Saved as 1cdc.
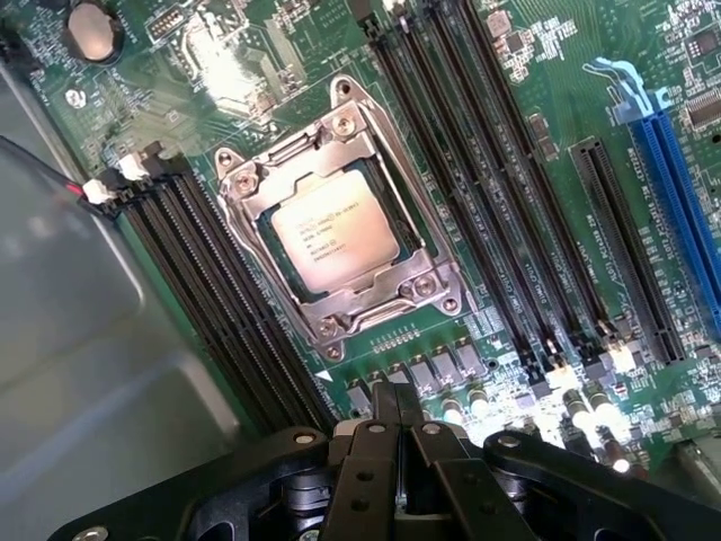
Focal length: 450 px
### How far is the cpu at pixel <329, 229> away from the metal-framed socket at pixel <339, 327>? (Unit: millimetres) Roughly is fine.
Approximately 43 millimetres

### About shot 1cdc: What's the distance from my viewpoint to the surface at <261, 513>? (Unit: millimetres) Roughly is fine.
Approximately 94 millimetres

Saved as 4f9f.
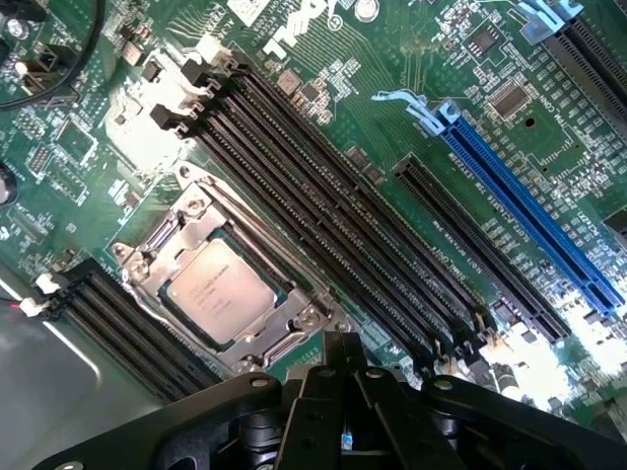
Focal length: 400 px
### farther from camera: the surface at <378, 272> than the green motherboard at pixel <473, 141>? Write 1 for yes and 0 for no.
1

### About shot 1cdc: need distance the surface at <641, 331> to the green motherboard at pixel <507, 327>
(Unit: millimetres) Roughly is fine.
Approximately 52 millimetres

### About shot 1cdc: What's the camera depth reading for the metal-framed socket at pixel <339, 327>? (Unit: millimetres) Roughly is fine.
Approximately 192 millimetres

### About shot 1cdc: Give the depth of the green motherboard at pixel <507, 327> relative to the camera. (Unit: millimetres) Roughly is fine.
Approximately 180 millimetres

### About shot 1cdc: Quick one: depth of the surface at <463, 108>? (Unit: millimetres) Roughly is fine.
Approximately 161 millimetres

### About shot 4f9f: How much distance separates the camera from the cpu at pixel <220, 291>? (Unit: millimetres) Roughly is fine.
Approximately 178 millimetres

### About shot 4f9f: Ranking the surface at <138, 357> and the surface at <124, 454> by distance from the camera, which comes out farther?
The surface at <138, 357>

